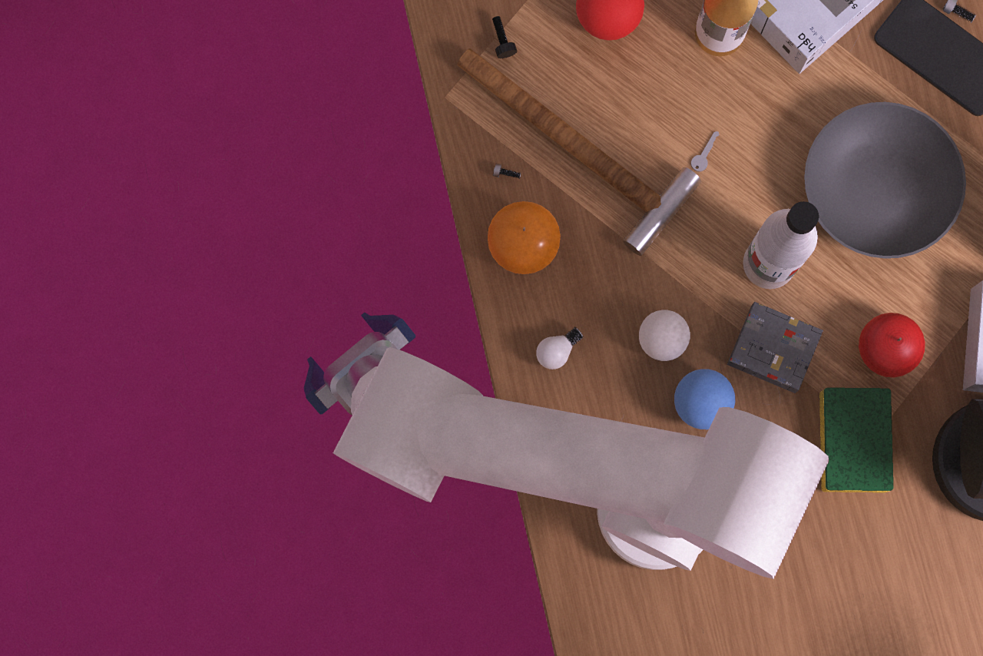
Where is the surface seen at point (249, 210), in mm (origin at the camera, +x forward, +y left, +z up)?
(2803, 393, 192)

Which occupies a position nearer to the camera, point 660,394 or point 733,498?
point 733,498

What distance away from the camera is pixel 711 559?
6.239 ft

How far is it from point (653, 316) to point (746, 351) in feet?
0.366

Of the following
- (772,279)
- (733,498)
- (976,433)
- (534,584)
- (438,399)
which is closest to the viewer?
(733,498)

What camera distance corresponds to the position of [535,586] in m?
2.697

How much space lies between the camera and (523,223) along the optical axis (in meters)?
1.891

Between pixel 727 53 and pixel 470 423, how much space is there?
694mm

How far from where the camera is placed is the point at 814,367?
1.936m

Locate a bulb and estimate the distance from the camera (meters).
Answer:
[557, 349], 1.907 meters

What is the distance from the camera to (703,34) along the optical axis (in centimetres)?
196.0

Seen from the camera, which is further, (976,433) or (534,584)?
(534,584)

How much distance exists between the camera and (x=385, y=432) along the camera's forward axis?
5.004 ft

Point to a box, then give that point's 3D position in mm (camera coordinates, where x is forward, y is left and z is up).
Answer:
(775, 347), at (1912, -315, -22)

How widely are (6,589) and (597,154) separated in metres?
1.307

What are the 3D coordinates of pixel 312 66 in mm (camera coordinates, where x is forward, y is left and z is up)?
(2843, 296, 431)

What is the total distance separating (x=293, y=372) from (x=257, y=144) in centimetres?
38.3

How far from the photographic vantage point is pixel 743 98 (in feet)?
6.528

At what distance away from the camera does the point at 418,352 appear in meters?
2.761
